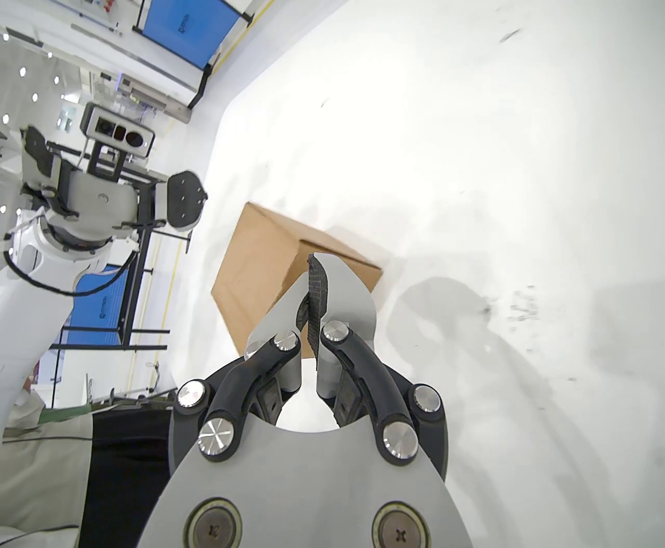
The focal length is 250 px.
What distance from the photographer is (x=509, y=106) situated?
0.431 feet

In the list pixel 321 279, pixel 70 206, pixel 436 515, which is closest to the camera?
pixel 436 515

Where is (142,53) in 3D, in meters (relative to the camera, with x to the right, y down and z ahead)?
(-1.872, -2.312, 2.524)

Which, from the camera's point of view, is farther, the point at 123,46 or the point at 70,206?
the point at 123,46

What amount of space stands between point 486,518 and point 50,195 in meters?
0.34

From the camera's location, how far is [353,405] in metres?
0.07

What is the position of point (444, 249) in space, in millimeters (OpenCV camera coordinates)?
(78, -10, 148)

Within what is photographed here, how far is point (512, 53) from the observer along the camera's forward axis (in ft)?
0.43

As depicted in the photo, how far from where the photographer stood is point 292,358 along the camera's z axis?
0.269 feet

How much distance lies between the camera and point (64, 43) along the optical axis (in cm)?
221.7

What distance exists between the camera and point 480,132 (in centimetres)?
14.2

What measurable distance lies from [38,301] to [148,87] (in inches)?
148.20

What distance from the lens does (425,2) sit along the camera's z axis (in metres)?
0.19

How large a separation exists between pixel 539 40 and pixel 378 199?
0.438 feet

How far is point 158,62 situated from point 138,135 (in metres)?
3.54

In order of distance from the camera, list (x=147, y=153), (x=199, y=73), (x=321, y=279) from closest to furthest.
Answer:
(x=321, y=279)
(x=147, y=153)
(x=199, y=73)

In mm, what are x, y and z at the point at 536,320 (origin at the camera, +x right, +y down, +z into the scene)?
(104, 26, 109)

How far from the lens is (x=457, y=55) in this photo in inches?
6.30

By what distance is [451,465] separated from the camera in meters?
0.12

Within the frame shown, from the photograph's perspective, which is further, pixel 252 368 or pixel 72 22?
pixel 72 22

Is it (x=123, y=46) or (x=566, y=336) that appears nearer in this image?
(x=566, y=336)

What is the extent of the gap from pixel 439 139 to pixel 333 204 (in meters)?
0.10

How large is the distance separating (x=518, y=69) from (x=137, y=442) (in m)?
0.97
